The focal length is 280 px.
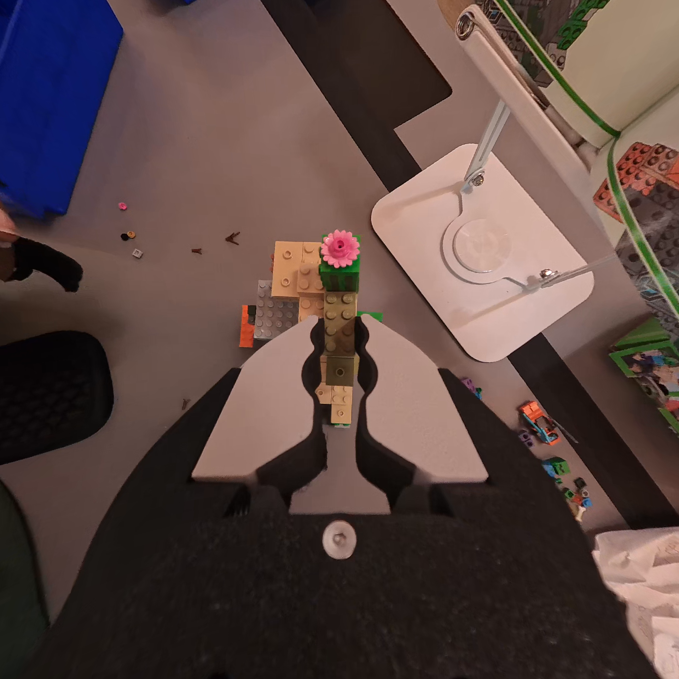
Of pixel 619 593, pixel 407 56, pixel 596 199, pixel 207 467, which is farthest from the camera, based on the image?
pixel 407 56

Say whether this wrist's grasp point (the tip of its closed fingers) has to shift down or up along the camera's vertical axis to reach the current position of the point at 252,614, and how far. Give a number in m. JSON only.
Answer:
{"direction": "down", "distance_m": 0.048}

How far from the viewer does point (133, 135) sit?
36.3cm

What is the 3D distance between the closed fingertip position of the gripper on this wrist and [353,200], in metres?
0.253

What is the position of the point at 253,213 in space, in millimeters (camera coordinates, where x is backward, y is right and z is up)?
(-344, -105, 152)

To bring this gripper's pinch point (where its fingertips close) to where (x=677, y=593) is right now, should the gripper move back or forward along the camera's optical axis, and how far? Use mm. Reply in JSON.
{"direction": "forward", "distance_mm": 102}

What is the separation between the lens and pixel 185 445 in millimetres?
70

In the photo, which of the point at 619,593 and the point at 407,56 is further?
the point at 407,56

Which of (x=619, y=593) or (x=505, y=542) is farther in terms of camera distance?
(x=619, y=593)

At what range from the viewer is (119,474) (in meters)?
0.315

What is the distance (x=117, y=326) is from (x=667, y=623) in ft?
1.965

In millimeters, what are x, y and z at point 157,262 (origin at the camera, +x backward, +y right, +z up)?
(-342, -219, 92)

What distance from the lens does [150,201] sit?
352 millimetres

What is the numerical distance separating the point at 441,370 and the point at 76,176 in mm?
498

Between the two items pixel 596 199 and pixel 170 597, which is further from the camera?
pixel 596 199

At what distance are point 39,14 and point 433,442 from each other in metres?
0.519

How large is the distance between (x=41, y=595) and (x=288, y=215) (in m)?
0.495

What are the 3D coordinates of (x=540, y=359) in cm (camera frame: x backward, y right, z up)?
(-31.0, 22.0, -2.2)

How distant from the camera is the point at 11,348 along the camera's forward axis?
31.7 centimetres

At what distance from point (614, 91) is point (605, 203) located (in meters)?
0.058

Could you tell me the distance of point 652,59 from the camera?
12.4 cm

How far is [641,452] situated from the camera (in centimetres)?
29.5

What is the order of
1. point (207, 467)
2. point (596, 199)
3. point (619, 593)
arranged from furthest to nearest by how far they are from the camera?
point (619, 593) > point (596, 199) > point (207, 467)

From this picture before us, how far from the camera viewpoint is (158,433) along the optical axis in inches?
12.56

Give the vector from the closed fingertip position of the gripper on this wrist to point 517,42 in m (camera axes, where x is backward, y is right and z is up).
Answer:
(-0.010, 0.096, 0.152)

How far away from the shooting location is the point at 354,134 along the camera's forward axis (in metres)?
0.350

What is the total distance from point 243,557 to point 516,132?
46.7 centimetres
